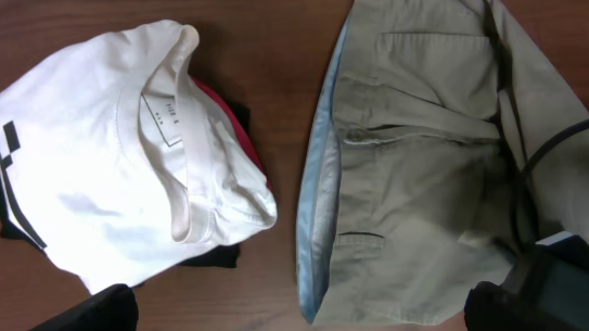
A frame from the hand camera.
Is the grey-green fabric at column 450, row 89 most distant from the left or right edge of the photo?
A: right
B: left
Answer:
B
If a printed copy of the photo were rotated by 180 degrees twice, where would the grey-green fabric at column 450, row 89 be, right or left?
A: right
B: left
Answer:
A
